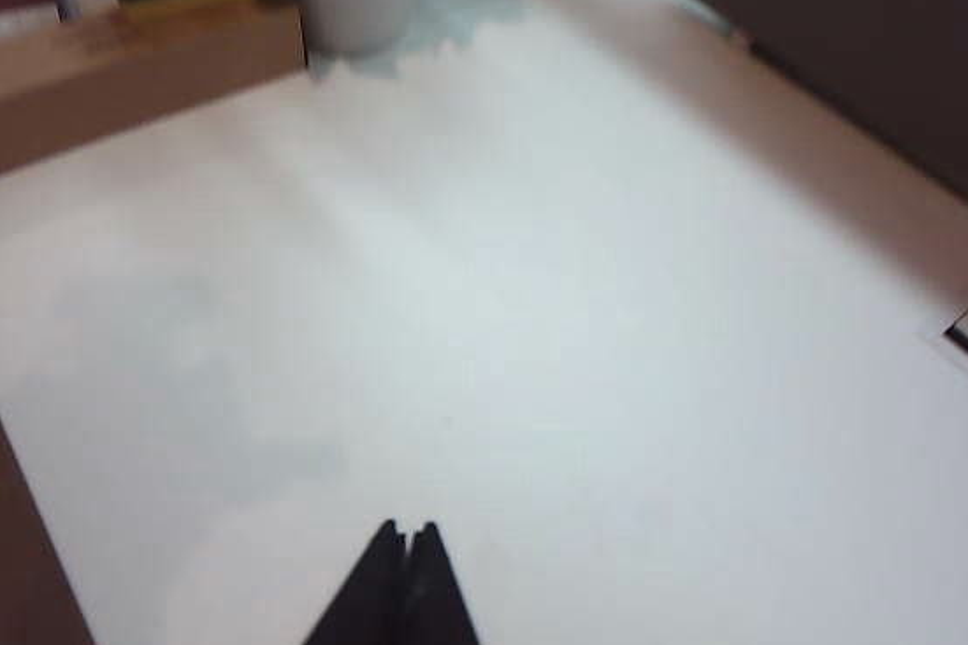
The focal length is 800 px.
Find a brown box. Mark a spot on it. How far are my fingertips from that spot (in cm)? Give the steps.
Where the fingertips would meet: pixel (411, 556), depth ≈ 9.6 cm
Brown box: pixel (2, 106), depth ≈ 58.8 cm
Forward = object depth − fingertip depth = 58.8 − 9.6 = 49.2 cm
Right of the fingertips ≈ -34.5 cm
Down from the fingertips ≈ -13.9 cm
Distance = √(forward² + right² + down²) = √(49.2² + (-34.5)² + (-13.9)²) = 61.7 cm
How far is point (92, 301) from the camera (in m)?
0.549
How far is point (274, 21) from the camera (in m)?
0.671
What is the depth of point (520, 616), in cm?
43.4
